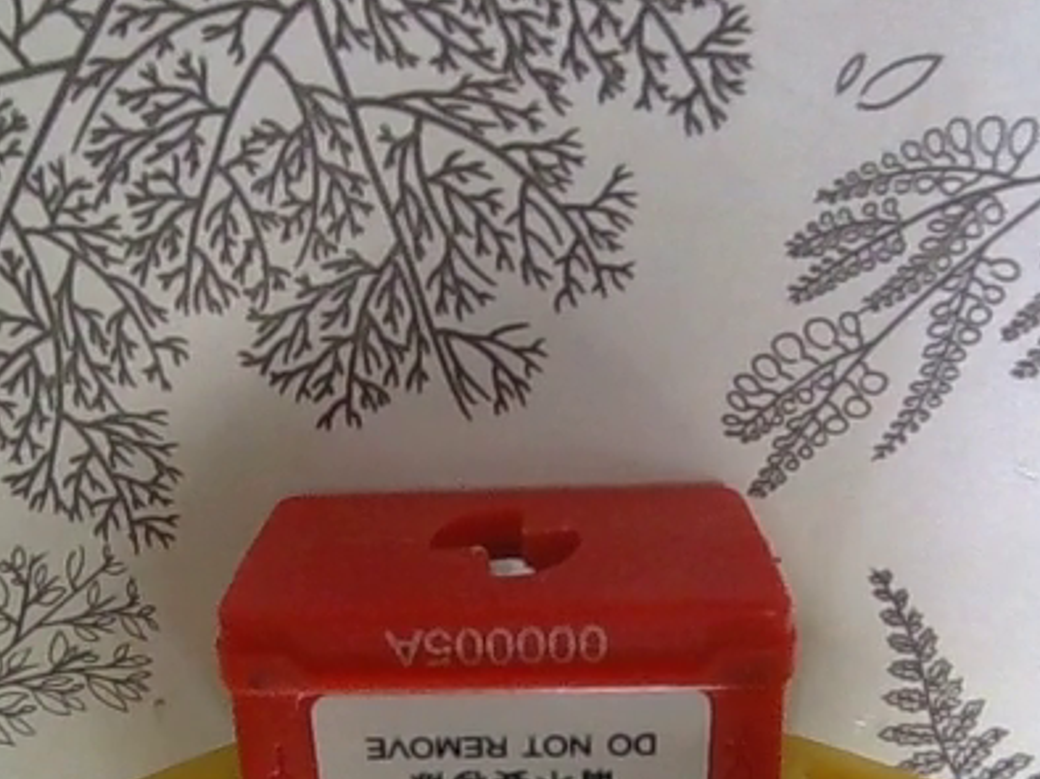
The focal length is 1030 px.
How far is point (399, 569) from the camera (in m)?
0.073
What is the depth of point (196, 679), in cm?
9.2
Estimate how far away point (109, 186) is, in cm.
7.8
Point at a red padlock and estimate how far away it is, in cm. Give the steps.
Pixel: (513, 693)
Edge pixels: (241, 765), (777, 765)
Size in the image = 777 - 241 = 536 px
Real size ≈ 3.7 cm
Distance = focal length × real size / size in the image = 1030 × 3.7 / 536 = 7.1 cm
